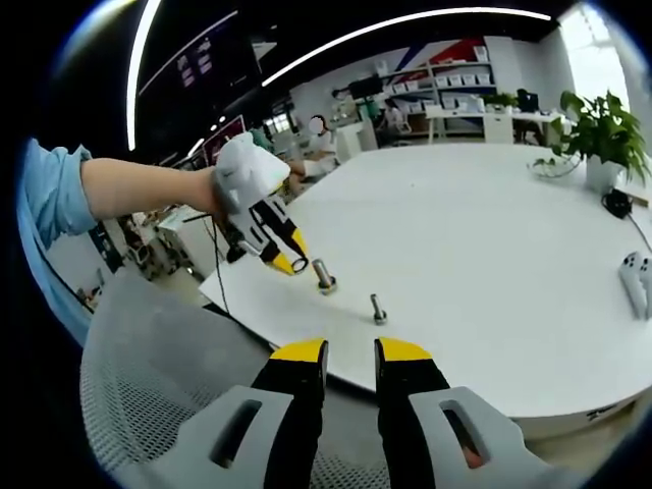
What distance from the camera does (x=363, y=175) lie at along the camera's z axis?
88.3cm

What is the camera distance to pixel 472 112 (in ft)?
7.193

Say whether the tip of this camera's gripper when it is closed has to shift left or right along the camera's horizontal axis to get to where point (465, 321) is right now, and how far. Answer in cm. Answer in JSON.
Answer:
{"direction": "right", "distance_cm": 16.3}

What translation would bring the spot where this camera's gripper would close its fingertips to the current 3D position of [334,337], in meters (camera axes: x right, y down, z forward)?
(-0.022, 0.085, 0.181)

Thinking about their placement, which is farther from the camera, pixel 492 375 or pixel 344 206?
pixel 344 206

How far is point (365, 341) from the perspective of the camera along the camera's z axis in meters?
0.288

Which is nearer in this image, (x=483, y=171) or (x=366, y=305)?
(x=366, y=305)

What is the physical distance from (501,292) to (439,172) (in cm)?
55.1

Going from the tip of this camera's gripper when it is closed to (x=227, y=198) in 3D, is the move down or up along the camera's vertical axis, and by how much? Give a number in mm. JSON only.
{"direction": "up", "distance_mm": 109}

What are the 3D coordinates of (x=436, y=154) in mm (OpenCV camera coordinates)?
(442, -423, 874)

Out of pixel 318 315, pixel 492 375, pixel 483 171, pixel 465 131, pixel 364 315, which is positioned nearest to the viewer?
pixel 492 375

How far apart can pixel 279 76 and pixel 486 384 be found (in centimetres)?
626.4

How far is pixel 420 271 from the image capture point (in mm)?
363

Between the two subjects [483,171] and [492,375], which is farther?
[483,171]

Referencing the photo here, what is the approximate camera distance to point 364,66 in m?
4.160

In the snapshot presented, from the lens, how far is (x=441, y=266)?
13.98 inches

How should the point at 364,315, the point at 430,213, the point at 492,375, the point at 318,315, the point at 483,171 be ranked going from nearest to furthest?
1. the point at 492,375
2. the point at 364,315
3. the point at 318,315
4. the point at 430,213
5. the point at 483,171

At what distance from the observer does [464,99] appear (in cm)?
363.1

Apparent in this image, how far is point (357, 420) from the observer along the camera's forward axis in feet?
0.648

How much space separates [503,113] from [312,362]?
11.722ft

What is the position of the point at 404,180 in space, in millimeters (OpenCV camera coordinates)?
(222, -226, 710)

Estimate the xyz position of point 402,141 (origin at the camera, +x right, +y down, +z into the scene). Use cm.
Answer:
(132.9, -225.6, 416.2)

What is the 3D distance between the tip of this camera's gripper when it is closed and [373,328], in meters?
0.191

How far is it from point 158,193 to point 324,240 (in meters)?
0.403

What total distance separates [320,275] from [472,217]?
36.5cm

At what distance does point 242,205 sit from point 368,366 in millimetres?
253

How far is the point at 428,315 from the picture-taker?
0.288 metres
